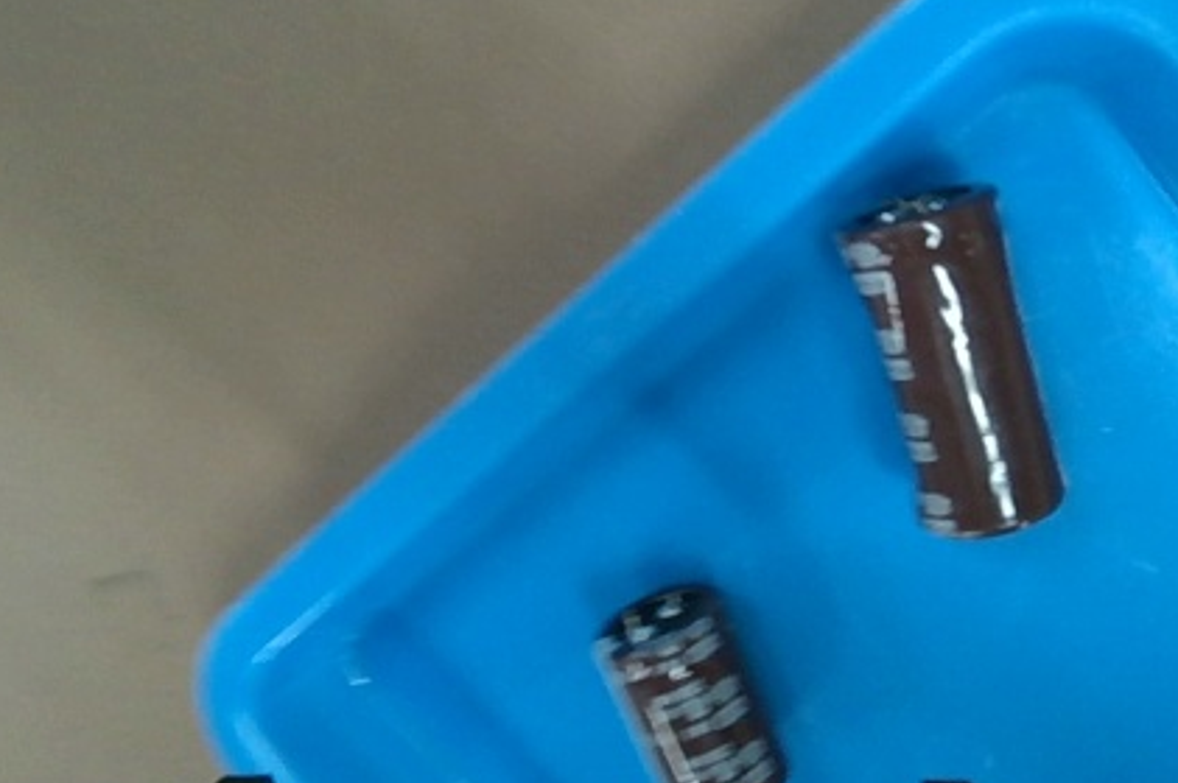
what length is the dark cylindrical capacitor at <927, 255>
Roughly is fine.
My estimate is 6 centimeters.
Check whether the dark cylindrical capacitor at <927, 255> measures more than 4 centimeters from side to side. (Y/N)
N.
